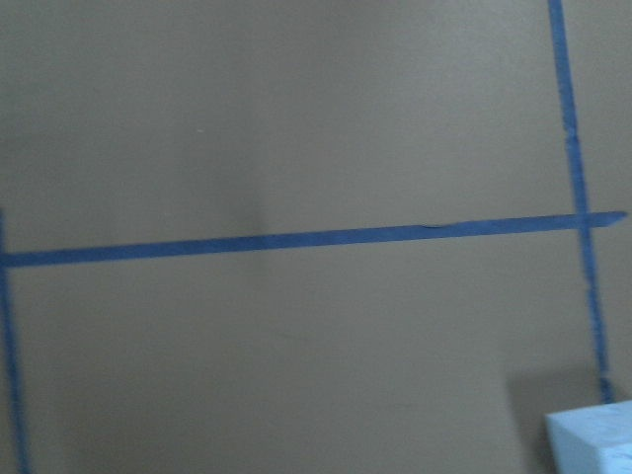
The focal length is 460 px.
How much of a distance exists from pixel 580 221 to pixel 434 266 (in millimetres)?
104

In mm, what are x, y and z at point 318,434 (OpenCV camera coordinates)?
(1, 131, 310)

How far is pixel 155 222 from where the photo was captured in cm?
31.2

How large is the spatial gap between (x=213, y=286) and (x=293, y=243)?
0.202ft

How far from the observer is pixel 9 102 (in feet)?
1.03

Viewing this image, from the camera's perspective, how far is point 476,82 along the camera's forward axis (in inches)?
12.45

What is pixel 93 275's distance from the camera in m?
0.31

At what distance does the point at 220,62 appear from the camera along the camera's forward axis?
31.6cm

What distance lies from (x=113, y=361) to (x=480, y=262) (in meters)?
0.26

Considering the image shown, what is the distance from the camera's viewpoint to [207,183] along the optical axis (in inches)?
12.33

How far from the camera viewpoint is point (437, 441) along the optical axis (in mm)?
310

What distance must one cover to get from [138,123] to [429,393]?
26.9cm

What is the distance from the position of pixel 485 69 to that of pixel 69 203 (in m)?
0.30

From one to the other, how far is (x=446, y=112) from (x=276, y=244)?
0.15m

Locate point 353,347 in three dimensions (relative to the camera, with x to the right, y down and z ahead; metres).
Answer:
(0.025, 0.073, 0.311)

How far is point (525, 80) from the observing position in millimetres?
316

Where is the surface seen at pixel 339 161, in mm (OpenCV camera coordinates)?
(16, -54, 314)

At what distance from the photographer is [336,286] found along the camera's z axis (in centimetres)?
31.2
